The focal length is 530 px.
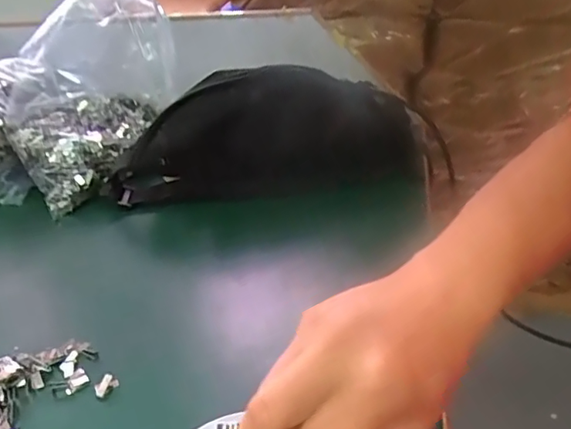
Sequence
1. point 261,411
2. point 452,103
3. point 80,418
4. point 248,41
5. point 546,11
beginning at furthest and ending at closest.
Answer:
1. point 452,103
2. point 546,11
3. point 248,41
4. point 80,418
5. point 261,411

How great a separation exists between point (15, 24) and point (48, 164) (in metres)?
0.265

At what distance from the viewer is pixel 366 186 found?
23.82 inches

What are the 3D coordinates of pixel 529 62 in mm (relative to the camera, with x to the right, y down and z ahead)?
(562, -349, 1215)

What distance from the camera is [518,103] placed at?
1.267m

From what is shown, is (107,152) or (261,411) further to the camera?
(107,152)

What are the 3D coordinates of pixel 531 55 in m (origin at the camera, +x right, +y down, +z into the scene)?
(0.561, -0.362, 1.206)

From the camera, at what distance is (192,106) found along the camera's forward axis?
0.472m

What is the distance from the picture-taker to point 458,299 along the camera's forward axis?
27.7 centimetres

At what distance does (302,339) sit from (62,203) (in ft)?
1.159

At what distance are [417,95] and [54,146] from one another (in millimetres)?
967

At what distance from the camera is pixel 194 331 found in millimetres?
596

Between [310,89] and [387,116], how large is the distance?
113mm

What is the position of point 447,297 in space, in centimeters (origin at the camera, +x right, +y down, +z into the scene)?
(8.4, 4.3, 27.3)

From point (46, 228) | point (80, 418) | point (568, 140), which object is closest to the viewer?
point (80, 418)

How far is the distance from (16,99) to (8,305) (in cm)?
21.7

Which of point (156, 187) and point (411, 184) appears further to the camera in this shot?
point (411, 184)

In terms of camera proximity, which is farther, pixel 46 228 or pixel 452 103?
pixel 452 103

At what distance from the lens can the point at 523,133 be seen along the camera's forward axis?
129.5 centimetres

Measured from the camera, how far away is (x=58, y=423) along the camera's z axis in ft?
1.044

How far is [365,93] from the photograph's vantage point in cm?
53.9

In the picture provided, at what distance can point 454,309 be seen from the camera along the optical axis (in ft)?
0.885

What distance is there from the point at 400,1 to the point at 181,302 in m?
0.921
